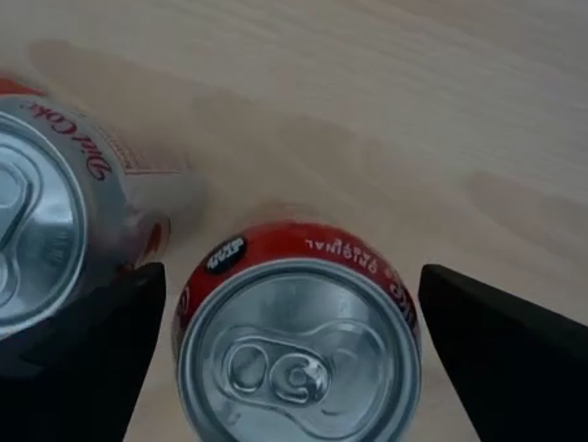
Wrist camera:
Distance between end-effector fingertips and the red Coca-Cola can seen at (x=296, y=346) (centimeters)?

2.0 cm.

